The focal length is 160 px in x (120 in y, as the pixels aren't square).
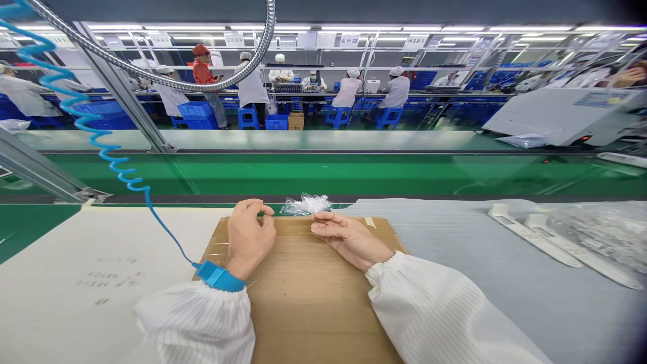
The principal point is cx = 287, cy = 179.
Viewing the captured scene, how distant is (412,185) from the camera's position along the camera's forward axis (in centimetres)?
122.2

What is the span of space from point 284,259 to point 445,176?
4.376ft

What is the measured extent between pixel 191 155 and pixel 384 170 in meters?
1.226

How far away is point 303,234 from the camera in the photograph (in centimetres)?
30.9

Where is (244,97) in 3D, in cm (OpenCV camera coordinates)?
(-77.2, -197.7, 285.9)

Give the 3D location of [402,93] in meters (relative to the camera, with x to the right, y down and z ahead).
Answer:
(2.186, -2.167, 2.969)

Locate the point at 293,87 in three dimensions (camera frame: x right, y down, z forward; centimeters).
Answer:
(14.2, -260.5, 334.3)

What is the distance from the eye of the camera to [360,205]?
0.387 m

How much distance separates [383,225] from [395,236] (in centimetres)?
3.2

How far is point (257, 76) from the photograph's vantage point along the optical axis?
8.363 feet

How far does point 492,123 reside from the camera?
92.8 cm

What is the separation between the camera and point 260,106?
319.1cm

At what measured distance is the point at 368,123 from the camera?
13.579 feet

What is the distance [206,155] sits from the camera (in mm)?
790

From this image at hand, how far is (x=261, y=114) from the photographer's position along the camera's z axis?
328.0cm
